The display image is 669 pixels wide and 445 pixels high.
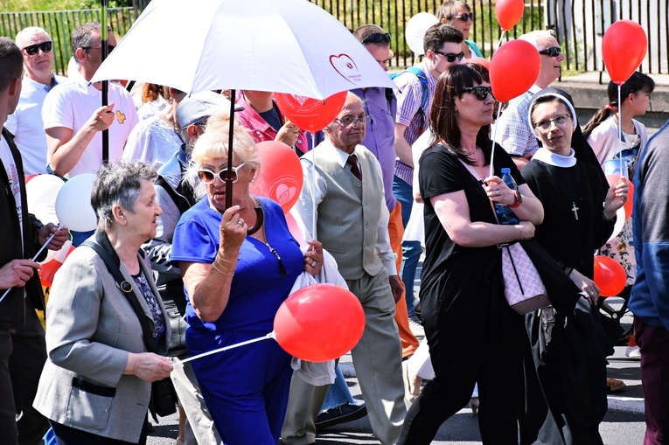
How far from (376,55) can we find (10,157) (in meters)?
7.68

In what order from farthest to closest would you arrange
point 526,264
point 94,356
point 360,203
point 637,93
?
point 637,93 → point 360,203 → point 526,264 → point 94,356

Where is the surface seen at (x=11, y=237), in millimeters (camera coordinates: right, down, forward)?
(-1383, 64, 8664)

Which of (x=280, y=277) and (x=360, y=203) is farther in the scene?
(x=360, y=203)

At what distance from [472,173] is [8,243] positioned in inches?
87.1

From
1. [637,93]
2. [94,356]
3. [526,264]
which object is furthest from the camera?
[637,93]

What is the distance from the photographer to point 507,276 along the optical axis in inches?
365

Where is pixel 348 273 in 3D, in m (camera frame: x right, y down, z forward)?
(0.08, 0.28, 11.01)

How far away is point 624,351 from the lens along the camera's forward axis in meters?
14.6

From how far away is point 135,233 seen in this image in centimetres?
797

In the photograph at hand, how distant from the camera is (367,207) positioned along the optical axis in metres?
11.1

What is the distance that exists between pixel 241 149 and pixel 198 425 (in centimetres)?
167

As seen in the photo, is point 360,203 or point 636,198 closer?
point 636,198

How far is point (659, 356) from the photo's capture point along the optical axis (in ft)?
28.0

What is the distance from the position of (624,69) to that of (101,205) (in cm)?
513

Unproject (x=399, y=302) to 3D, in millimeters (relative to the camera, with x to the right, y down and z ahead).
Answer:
(443, 551, 13836)

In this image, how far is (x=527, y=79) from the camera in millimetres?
10102

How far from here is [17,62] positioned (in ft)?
28.1

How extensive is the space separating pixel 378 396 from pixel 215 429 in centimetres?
210

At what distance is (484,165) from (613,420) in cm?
286

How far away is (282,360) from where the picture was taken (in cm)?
833

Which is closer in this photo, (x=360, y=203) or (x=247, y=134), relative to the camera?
(x=247, y=134)

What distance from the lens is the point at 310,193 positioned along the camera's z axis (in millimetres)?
10930
